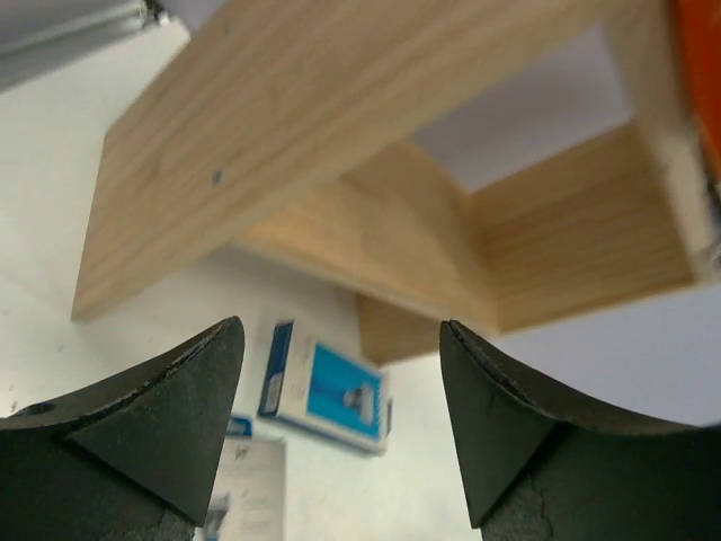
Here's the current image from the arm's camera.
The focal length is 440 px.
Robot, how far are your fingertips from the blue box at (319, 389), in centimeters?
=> 39.2
